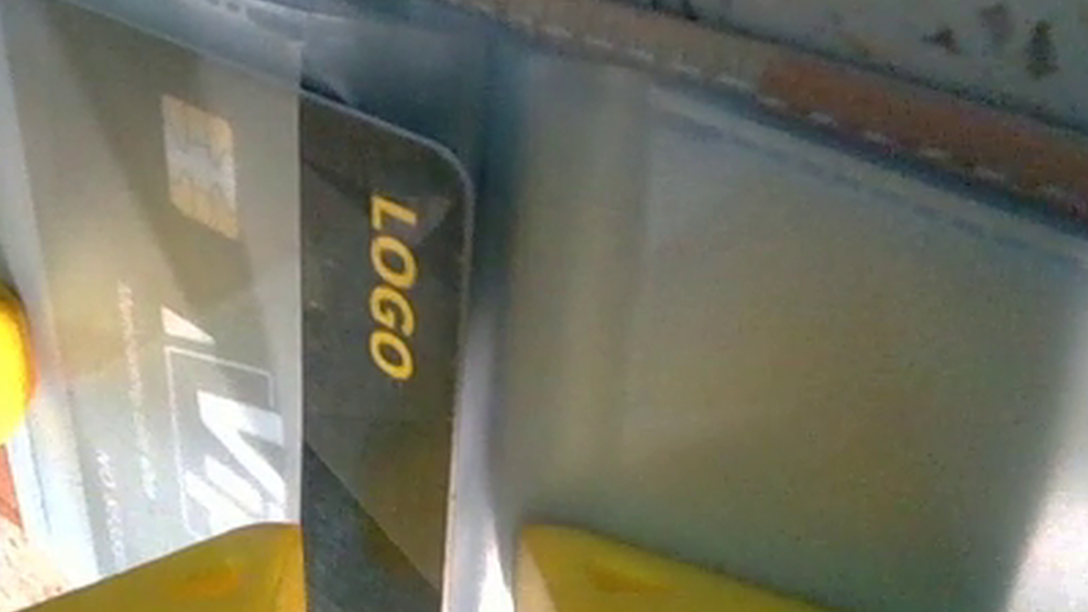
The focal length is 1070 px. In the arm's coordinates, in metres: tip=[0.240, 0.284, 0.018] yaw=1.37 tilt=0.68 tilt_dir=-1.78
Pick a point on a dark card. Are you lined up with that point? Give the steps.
Dark card: at (384, 307)
Where the gripper would land, going straight down: (415, 573)
Gap right in the picture: about -0.002 m
Gap up in the picture: about 0.027 m
Picture right, in the arm's axes = (cos(yaw), sin(yaw)) = (cos(1.37), sin(1.37)) = (0.199, 0.980)
Picture up, in the arm's axes = (-sin(yaw), cos(yaw)) = (-0.980, 0.199)
Move = gap right * picture right + gap up * picture up = -0.002 * (0.199, 0.980) + 0.027 * (-0.980, 0.199) = (-0.027, 0.003) m
New position = tip + move = (0.240, 0.284) + (-0.027, 0.003) = (0.213, 0.287) m
Distance to move = sqrt((-0.027)^2 + 0.003^2) = 0.027 m
Lined up (within 0.02 m)? 0.027 >= 0.02, so no
